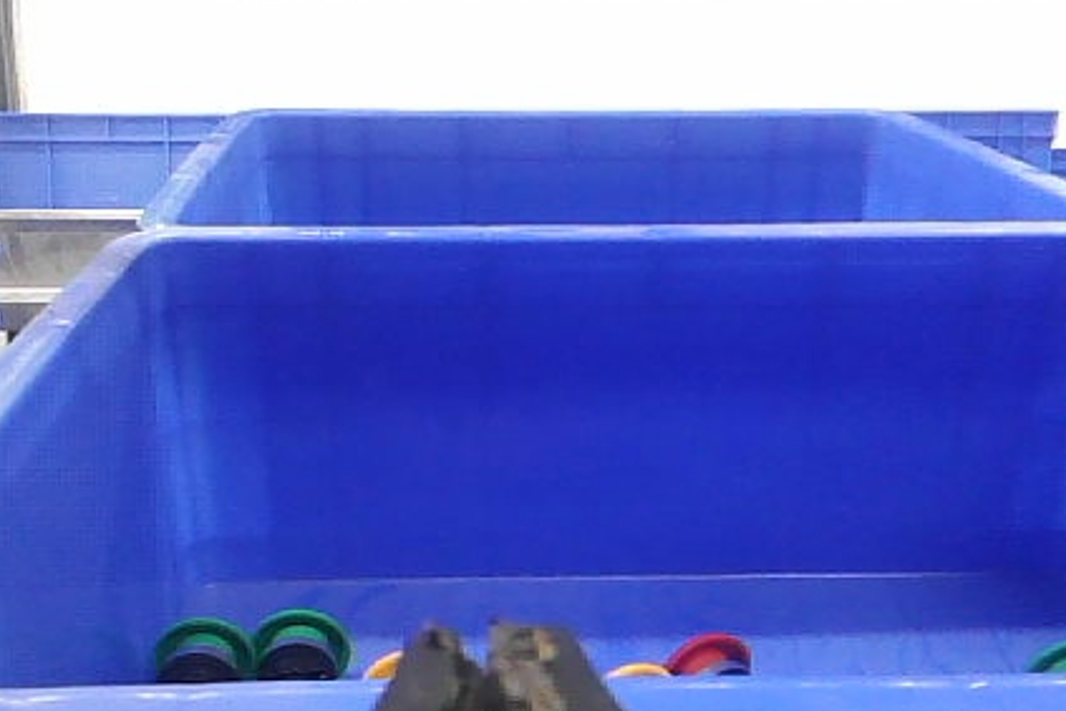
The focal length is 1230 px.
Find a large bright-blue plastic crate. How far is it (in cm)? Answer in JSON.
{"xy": [6, 160], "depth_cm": 149.3}
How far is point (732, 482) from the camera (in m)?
0.54
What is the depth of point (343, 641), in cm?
46.4
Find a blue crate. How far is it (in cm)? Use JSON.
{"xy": [273, 170], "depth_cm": 79.0}
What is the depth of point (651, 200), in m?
0.81
